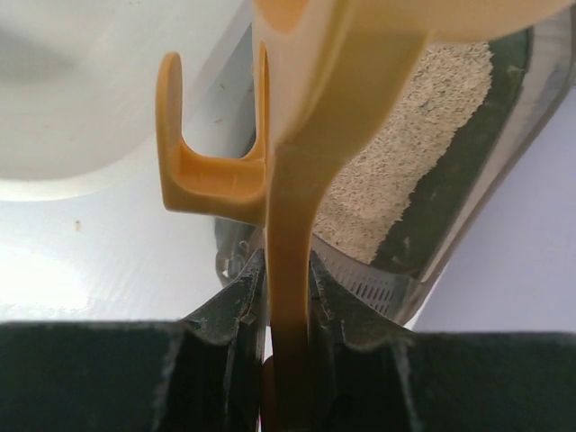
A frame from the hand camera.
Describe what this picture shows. Black gripper fingers hold a yellow-orange plastic tool over a grey container with rough brown material inside, next to a white rounded object on a pale surface.
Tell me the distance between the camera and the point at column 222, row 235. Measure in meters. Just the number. 0.270
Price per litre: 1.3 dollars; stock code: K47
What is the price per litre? The price is 1.3 dollars per litre.
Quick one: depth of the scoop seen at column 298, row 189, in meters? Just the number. 0.074
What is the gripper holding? A yellow-orange plastic tool
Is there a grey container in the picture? Yes, there is
